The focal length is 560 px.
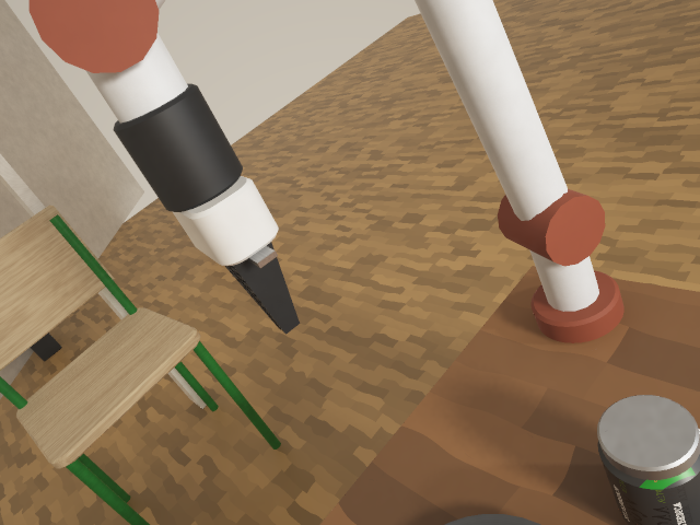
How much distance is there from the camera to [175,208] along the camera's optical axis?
1.460ft

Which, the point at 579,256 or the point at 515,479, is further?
the point at 579,256

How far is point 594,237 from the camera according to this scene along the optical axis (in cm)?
59.8

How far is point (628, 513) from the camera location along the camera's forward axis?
455 millimetres

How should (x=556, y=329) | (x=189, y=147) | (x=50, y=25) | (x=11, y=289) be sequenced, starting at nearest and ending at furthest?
(x=50, y=25) < (x=189, y=147) < (x=556, y=329) < (x=11, y=289)

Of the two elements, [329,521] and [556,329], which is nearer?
[329,521]

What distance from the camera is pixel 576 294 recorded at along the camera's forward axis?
0.640m

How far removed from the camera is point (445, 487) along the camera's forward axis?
1.917 feet

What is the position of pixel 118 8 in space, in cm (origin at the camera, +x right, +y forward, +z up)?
(-15.2, 36.6, 16.7)

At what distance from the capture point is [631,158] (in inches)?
79.49

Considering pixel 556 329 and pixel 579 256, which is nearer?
pixel 579 256

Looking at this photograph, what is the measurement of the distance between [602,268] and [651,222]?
23.5 centimetres

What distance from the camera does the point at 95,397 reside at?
1.388m

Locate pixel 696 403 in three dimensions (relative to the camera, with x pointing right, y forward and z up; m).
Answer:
(0.333, 0.537, -0.135)

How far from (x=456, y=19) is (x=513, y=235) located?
253 mm

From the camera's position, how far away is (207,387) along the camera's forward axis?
205.4 cm

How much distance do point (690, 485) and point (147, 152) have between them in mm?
469

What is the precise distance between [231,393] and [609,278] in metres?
1.110

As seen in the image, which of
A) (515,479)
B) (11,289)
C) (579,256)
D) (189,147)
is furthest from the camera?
(11,289)

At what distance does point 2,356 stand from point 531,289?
4.579ft

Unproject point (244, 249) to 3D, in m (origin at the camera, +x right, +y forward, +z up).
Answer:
(-0.085, 0.448, 0.010)

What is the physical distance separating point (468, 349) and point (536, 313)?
10.2 cm

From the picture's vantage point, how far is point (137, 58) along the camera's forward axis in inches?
14.97
